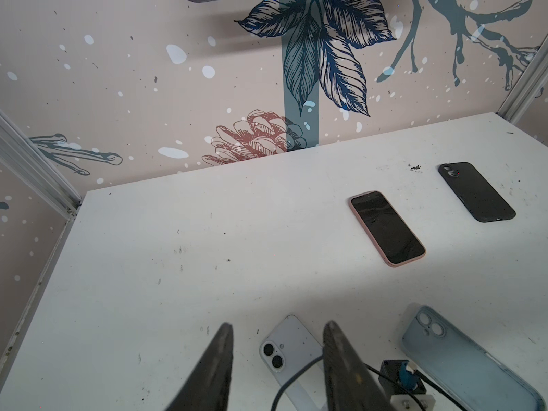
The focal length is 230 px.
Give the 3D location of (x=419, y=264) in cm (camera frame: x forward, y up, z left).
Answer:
(39.2, -9.3, -24.8)

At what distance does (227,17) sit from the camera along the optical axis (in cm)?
40.5

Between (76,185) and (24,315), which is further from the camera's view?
(76,185)

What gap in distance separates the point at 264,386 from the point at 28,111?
60.2 centimetres

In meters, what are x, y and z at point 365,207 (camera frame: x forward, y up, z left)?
(0.462, -0.004, -0.183)

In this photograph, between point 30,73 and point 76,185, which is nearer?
point 30,73

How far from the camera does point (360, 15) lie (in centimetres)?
44.2

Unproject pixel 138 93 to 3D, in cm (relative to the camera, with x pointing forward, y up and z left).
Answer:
(45.5, 20.6, 26.7)

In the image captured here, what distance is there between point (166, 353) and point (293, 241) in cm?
25.4

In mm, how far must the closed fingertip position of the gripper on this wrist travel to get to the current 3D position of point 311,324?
282

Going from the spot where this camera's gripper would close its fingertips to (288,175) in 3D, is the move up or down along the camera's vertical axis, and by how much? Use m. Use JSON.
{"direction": "up", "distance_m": 0.116}

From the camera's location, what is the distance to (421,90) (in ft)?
1.890

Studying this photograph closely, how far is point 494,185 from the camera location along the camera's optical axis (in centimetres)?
48.3

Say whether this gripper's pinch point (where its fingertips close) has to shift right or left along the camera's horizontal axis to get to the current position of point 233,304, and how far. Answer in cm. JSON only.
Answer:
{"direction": "left", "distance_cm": 6.4}

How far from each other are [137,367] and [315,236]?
1.084ft

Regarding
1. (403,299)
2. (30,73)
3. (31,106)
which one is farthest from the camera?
(31,106)

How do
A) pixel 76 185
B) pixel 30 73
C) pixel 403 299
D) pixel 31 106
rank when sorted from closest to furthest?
1. pixel 403 299
2. pixel 30 73
3. pixel 31 106
4. pixel 76 185

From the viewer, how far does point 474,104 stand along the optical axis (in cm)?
63.4

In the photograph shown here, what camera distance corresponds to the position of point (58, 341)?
1.176 ft

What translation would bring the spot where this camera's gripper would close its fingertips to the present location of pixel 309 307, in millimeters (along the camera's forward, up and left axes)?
(267, -99, -54)

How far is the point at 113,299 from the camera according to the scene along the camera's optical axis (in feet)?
1.287

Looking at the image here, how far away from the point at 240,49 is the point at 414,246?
0.468 meters

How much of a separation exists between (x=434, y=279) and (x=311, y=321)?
21.1 cm

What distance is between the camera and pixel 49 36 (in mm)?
371

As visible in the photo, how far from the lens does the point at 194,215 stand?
1.613 ft

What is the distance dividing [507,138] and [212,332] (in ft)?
2.588

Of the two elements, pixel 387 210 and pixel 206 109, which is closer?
pixel 387 210
